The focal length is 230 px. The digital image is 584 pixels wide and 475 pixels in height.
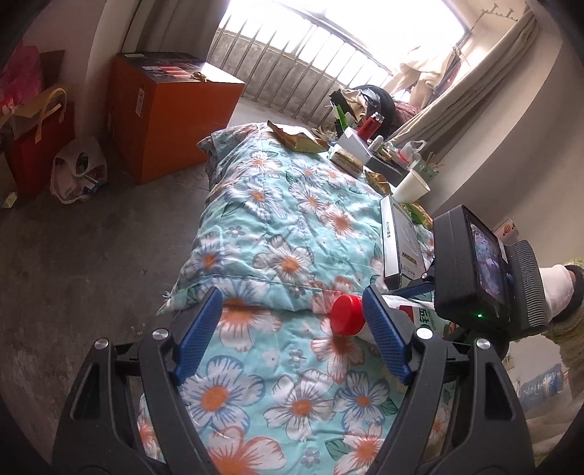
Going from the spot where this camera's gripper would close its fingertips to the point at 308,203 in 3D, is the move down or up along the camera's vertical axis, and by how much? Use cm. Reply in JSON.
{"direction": "up", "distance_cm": 7.4}

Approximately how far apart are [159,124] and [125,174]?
0.308 meters

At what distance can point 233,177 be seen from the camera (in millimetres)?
293

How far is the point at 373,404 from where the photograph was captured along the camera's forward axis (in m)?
0.167

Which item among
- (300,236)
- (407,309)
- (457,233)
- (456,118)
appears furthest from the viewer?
(456,118)

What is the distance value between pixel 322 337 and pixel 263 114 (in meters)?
1.979

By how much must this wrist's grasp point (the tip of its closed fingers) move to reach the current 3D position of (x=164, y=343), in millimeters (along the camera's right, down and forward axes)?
(-47, 6, -66)

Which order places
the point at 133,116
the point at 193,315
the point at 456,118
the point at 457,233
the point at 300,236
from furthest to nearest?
the point at 456,118, the point at 133,116, the point at 300,236, the point at 457,233, the point at 193,315

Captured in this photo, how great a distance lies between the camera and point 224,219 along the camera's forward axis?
0.231 metres

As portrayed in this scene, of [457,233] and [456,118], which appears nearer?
[457,233]

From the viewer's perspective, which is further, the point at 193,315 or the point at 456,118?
the point at 456,118

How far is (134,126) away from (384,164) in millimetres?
1198

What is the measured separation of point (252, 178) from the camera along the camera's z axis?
27.9 centimetres

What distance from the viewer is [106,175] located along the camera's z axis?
625 millimetres

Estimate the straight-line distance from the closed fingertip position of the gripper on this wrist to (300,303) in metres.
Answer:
0.083

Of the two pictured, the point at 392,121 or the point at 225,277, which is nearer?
the point at 225,277

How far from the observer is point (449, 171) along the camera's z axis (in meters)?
1.264

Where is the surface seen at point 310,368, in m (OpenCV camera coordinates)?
(0.015, 0.119, 0.170)

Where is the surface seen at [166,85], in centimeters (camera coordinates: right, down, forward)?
(-40.0, -46.2, 51.0)

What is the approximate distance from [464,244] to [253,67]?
89.59 inches

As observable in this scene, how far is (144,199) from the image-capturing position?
0.733 m

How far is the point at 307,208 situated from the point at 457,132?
163.1cm

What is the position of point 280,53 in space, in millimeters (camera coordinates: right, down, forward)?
(-122, -1670, 1599)

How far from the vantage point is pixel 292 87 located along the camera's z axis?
6.247 feet

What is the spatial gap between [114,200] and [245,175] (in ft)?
2.373

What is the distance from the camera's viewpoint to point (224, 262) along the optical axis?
0.625 feet

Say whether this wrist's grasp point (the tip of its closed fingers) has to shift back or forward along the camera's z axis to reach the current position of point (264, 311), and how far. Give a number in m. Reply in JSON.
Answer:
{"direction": "forward", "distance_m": 0.053}
